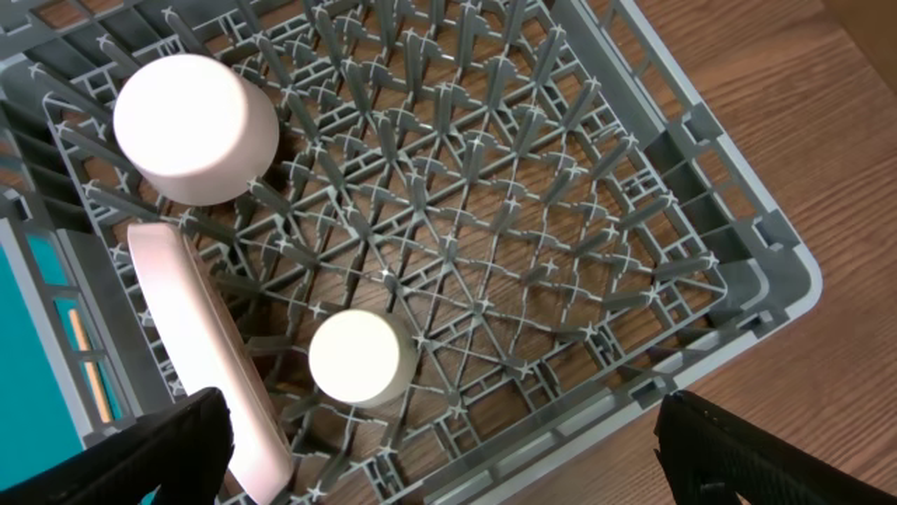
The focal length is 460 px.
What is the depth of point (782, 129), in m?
0.444
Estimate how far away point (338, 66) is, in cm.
42.0
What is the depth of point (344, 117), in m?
0.423
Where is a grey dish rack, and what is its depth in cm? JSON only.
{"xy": [519, 91], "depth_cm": 42.7}
